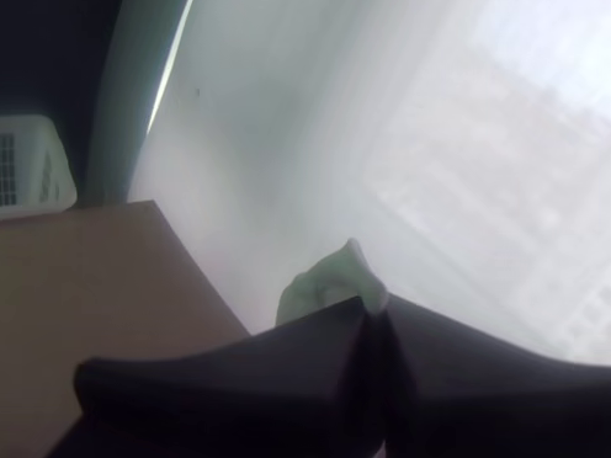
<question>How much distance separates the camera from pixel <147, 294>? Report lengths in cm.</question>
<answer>Pixel <147, 294> sits about 64.4 cm away.</answer>
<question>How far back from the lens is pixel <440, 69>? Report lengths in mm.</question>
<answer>Estimated at 520 mm.</answer>
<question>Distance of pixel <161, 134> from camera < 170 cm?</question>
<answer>Yes.</answer>
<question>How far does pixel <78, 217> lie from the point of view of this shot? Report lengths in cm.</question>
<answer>Depth: 70.3 cm.</answer>
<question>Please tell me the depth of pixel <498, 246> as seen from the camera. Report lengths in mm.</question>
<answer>It's roughly 505 mm from the lens.</answer>
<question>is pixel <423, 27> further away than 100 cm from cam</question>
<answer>No.</answer>
